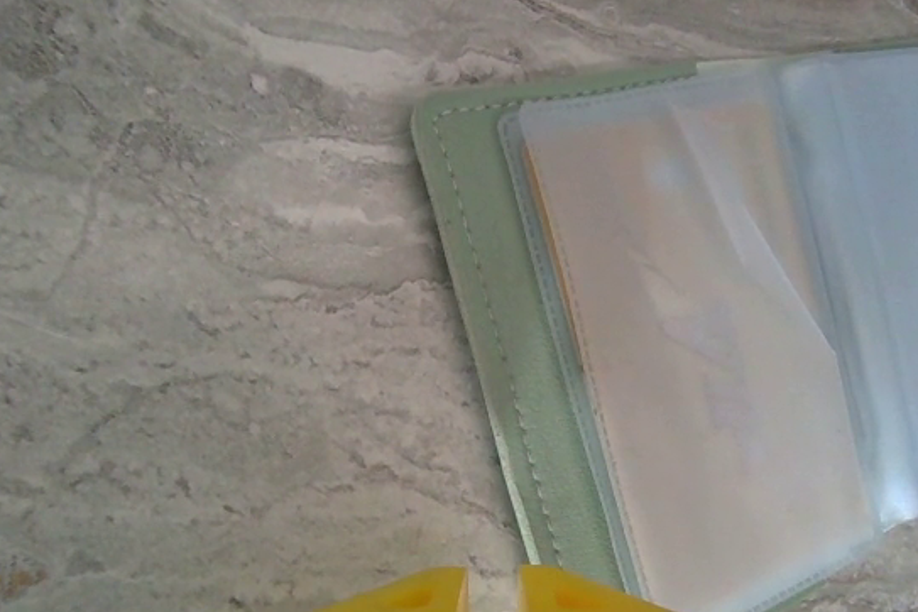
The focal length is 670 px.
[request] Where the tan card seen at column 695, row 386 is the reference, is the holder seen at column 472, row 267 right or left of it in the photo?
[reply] left
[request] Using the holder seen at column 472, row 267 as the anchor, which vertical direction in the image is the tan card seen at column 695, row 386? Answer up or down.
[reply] down
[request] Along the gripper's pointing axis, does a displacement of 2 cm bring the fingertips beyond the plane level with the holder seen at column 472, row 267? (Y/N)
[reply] N
